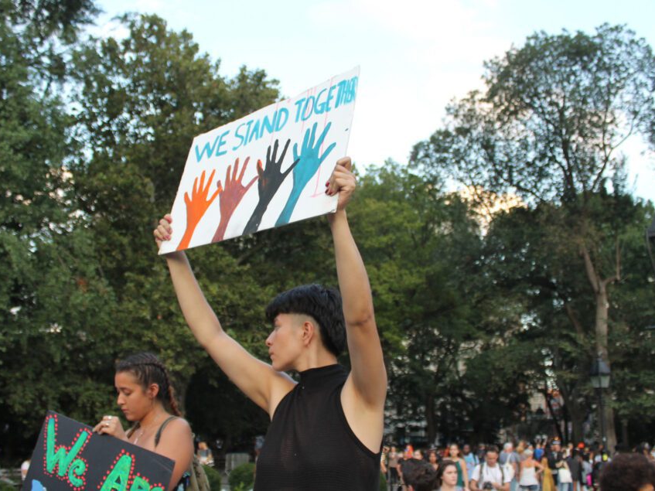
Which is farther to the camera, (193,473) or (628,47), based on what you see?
(628,47)

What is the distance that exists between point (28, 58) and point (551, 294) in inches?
897

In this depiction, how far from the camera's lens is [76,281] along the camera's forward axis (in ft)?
71.0

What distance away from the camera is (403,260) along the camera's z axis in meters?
39.4

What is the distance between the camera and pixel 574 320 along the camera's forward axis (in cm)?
3327

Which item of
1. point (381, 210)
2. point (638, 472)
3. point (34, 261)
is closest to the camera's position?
point (638, 472)

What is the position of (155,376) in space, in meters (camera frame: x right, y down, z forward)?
(-0.77, 0.58, 3.68)

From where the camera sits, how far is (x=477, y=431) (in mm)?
49295

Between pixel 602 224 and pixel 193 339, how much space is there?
16773mm

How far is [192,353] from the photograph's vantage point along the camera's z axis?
24736 mm

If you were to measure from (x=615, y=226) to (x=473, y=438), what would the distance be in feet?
72.5

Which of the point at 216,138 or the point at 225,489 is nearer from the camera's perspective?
the point at 216,138

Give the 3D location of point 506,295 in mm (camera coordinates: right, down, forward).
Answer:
(7206, 2019, 33274)

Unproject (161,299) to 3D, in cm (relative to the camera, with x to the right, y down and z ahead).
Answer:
(-496, 161, 2458)

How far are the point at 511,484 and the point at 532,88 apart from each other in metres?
17.0

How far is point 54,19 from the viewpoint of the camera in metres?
23.4

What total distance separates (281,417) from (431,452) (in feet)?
66.8

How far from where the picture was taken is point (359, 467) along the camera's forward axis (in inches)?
97.1

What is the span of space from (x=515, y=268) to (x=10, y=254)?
778 inches

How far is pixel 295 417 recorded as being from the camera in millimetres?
2659

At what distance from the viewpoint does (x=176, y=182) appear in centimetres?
2796

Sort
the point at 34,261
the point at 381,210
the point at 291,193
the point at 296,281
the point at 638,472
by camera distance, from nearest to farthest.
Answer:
the point at 291,193 < the point at 638,472 < the point at 34,261 < the point at 296,281 < the point at 381,210

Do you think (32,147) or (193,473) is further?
(32,147)
